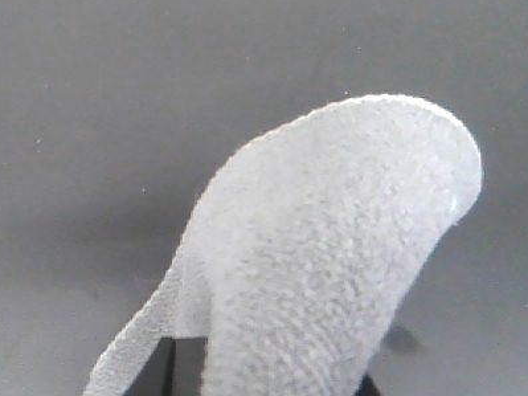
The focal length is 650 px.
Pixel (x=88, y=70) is 0 millimeters above the tabletop.
